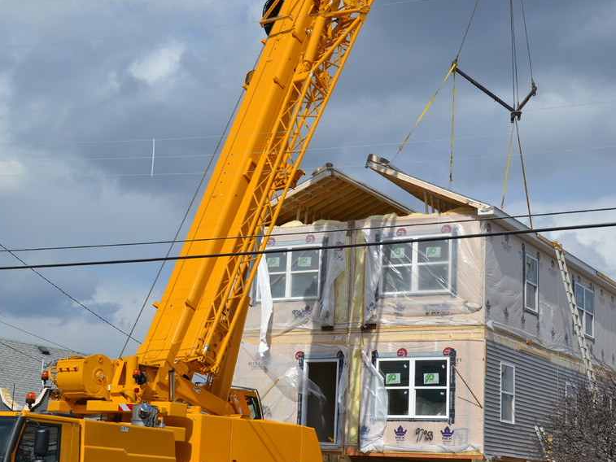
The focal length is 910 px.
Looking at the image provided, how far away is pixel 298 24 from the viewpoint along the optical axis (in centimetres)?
1742

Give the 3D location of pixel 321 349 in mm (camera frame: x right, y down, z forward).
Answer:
(335, 3053, 23571)

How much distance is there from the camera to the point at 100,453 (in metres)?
11.5

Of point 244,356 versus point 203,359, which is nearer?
point 203,359

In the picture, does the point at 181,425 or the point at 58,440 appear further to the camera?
the point at 181,425

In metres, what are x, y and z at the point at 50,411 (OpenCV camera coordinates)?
(-3.69, 2.60, 13.03)

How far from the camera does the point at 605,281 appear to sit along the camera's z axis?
94.6 feet

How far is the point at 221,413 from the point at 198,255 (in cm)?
262

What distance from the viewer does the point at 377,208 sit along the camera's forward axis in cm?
2579

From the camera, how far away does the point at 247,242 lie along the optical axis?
1579 cm

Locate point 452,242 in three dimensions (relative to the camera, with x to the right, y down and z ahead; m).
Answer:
(3.61, 0.30, 22.98)

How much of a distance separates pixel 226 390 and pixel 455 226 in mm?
9464

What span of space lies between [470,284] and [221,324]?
906 centimetres

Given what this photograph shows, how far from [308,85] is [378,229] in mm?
7461

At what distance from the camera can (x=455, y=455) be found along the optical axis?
70.3 ft

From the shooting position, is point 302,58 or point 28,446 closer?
point 28,446

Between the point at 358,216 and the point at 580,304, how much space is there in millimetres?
7275

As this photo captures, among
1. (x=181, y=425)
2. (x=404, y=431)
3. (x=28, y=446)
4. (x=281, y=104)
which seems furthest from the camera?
(x=404, y=431)

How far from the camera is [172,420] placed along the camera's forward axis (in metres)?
13.5

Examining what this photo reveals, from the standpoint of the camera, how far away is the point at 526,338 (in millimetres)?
24091

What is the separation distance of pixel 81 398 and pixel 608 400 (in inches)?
454

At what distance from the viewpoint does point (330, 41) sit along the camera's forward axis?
18.1 metres

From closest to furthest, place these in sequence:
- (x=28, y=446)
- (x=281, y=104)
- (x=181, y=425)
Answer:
(x=28, y=446)
(x=181, y=425)
(x=281, y=104)
